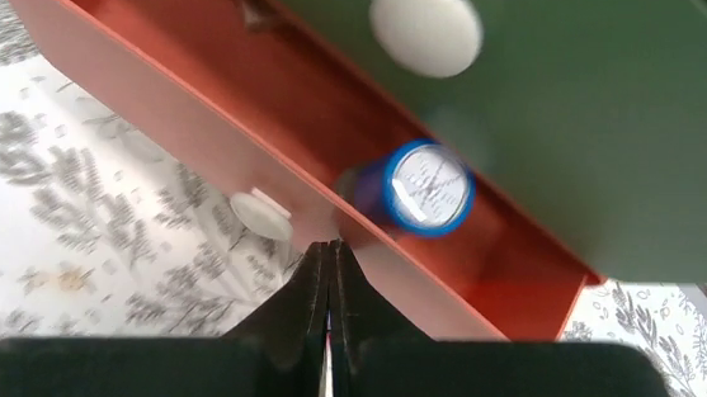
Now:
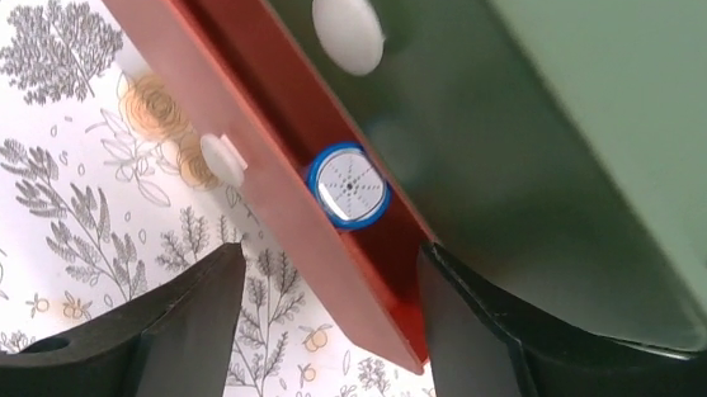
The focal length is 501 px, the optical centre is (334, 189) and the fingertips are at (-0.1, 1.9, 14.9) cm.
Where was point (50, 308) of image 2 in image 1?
[45, 283]
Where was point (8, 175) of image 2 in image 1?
out of view
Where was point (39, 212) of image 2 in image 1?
[20, 181]
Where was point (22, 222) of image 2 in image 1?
[2, 194]
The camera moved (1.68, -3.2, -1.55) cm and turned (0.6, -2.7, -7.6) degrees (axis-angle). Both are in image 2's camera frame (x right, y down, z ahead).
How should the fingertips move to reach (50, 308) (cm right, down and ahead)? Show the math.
In image 1: (45, 283)
Lens distortion: small
Corrected for the turn = (45, 283) rotated by (-0.6, 2.7, 7.6) degrees = (65, 249)
Shift in y = 249 - 308 = -59 px
Pixels from centre = 249 - 189 = 60 px
Depth = (focal length × move down - pixels from centre × move ahead) / shift = (501 × (-3.2) - 60 × (-1.55)) / (-59) = (-1603.2 - (-93)) / (-59) = -1510.2 / (-59) = 25.6 cm
Right of the camera ≈ -14.7 cm
Down from the camera ≈ 6.2 cm
From the fingertips = (right, down, depth) - fingertips = (-14.7, 6.2, 25.6) - (-0.1, 1.9, 14.9) = (-14.6, 4.3, 10.7) cm
Would closing now pinch that exact spot? no
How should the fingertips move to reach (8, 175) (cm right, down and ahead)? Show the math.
In image 1: out of view, so can't triangulate
Depth ≈ 25.3 cm
Right of the camera ≈ -16.7 cm
Down from the camera ≈ -0.7 cm
From the fingertips = (right, down, depth) - fingertips = (-16.7, -0.7, 25.3) - (-0.1, 1.9, 14.9) = (-16.6, -2.6, 10.4) cm
Would closing now pinch that exact spot? no
